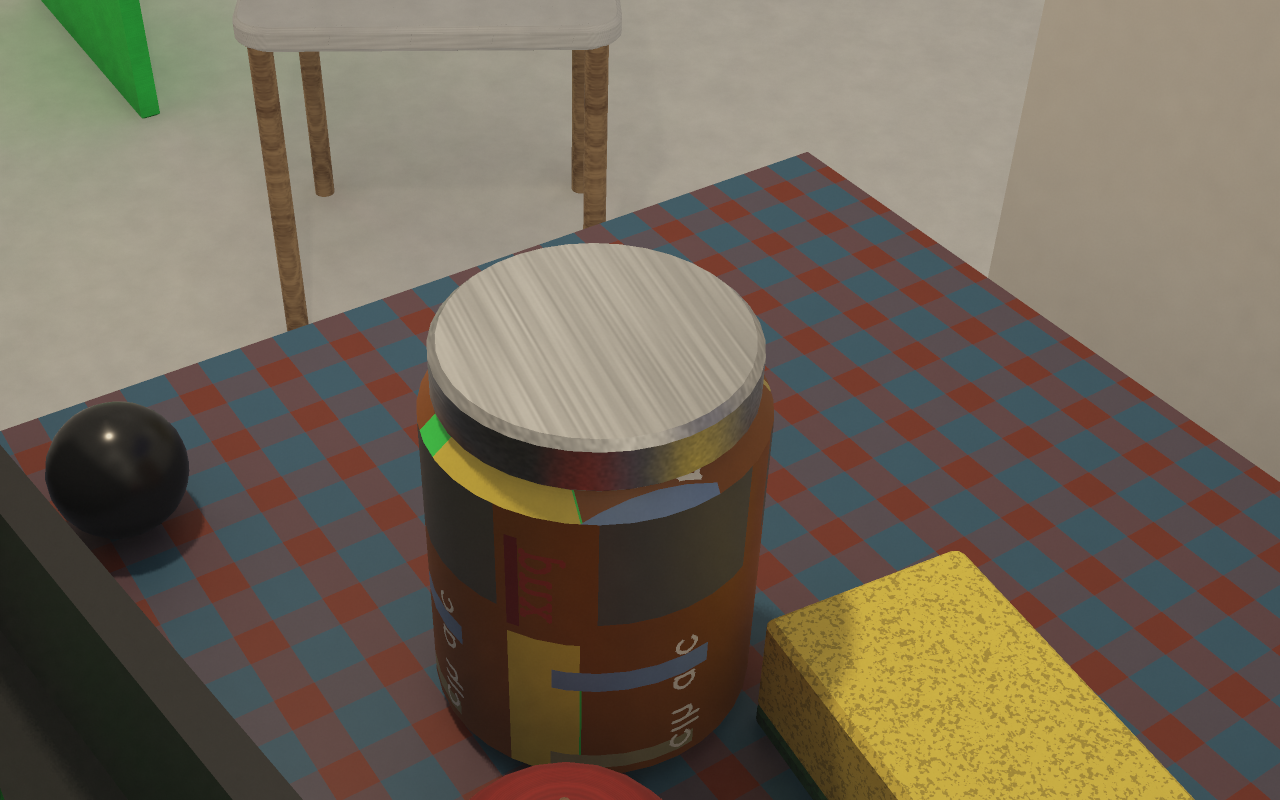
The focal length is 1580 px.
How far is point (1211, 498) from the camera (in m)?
0.49
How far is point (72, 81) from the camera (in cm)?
257.9
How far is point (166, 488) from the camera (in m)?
0.45
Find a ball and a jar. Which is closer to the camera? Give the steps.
Ball: pixel (117, 470), depth: about 44.0 cm
Jar: pixel (594, 501), depth: about 34.2 cm
Compare the depths: 34.2 < 44.0
Answer: jar
